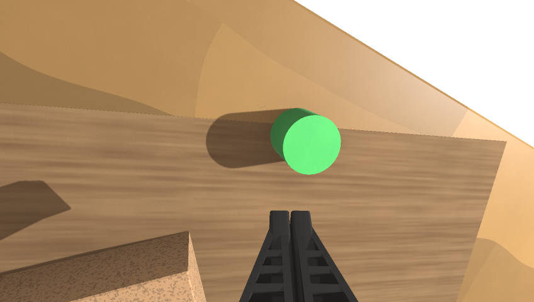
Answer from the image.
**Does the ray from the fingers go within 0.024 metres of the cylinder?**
yes

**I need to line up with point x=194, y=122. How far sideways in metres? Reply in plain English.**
0.050 metres to the left, more or less.

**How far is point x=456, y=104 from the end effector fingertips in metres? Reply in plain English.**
It's 0.167 metres.

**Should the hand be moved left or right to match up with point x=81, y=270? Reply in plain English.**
Left.

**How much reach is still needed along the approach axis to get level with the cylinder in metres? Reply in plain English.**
It's 0.057 metres.

